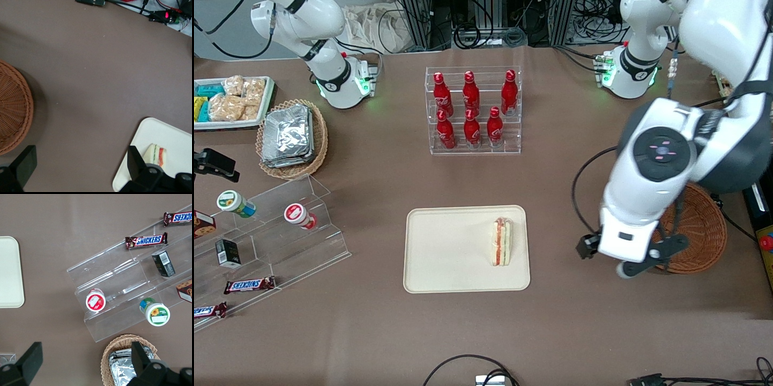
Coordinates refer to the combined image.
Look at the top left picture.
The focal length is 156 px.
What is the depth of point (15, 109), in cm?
48.2
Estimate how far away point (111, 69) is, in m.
0.483
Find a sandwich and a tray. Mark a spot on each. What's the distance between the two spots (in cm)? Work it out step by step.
Sandwich: at (157, 154), depth ≈ 47.3 cm
Tray: at (189, 148), depth ≈ 48.1 cm
Difference in the image plane ≈ 10.6 cm
Depth difference = 48.1 − 47.3 = 0.8 cm
Total distance = √(difference in the image plane² + depth difference²) = √(10.6² + 0.8²) = 10.6 cm
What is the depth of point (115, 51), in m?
0.481
